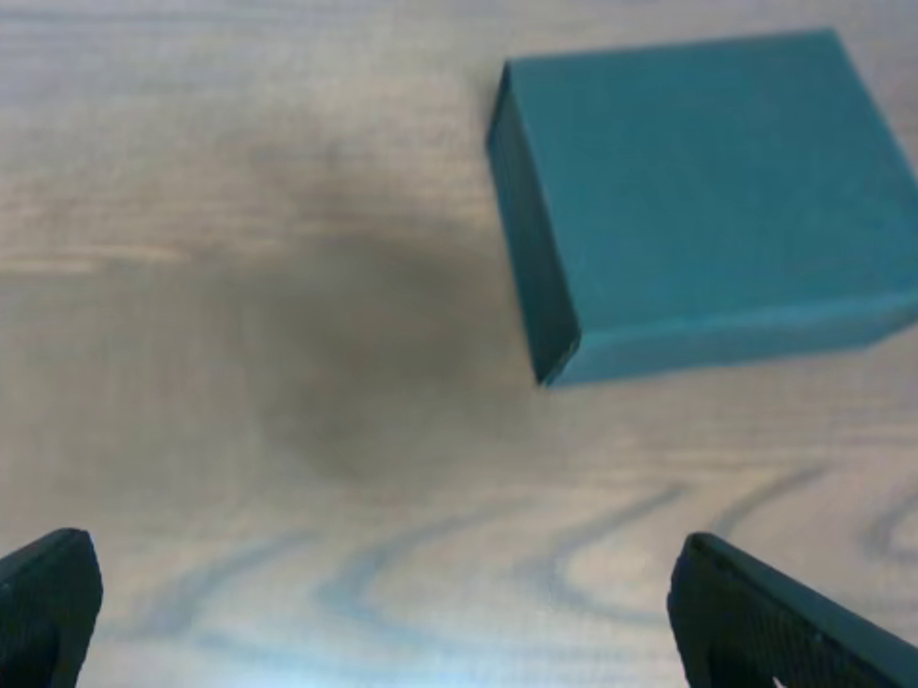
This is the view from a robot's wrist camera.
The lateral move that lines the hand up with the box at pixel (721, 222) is 18cm right.
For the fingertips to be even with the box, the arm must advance 24cm.
